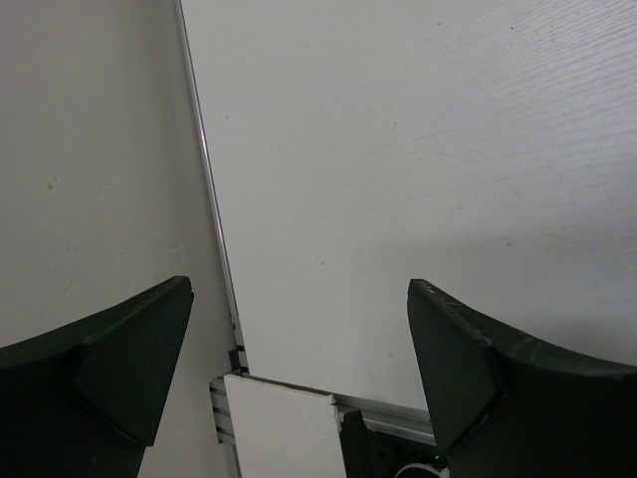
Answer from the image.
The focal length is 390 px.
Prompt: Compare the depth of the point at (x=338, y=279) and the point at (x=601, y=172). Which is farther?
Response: point at (x=338, y=279)

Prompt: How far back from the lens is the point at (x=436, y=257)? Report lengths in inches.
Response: 11.9

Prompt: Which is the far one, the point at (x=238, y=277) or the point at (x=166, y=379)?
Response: point at (x=238, y=277)

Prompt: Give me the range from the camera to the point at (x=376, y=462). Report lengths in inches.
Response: 14.2

